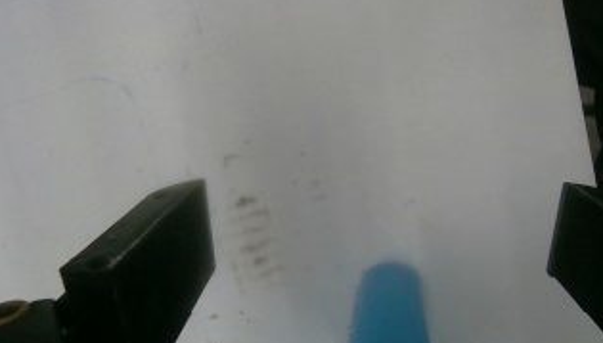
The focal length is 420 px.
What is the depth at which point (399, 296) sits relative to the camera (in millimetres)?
235

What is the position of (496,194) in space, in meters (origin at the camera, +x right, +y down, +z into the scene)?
(0.132, 0.015, 0.270)

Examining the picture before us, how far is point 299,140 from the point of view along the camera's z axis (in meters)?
0.296

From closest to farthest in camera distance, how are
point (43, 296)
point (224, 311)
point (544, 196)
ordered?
point (544, 196) → point (224, 311) → point (43, 296)

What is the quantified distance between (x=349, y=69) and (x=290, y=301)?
173 millimetres

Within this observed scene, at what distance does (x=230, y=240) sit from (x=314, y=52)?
14.9 centimetres

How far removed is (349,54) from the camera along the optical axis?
283mm

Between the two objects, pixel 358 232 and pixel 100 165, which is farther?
pixel 100 165

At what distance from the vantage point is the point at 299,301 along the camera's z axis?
12.13 inches

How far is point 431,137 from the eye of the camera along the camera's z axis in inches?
10.84

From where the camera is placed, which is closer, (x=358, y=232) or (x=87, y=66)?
(x=358, y=232)

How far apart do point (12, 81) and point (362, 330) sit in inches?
12.72

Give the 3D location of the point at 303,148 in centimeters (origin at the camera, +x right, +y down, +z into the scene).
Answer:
(0.2, -1.6, 29.6)

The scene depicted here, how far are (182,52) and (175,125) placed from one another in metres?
0.052

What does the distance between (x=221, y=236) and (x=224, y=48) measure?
0.136 m

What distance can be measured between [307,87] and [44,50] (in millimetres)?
203

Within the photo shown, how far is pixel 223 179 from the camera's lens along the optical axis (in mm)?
311

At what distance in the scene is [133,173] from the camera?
327 mm

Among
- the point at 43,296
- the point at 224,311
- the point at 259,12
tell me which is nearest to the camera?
the point at 259,12

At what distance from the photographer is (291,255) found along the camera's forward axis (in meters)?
0.306

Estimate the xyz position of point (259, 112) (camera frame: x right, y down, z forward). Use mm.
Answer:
(-29, -42, 300)

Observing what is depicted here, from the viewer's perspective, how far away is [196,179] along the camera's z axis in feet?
1.036

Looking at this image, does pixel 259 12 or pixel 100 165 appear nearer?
pixel 259 12
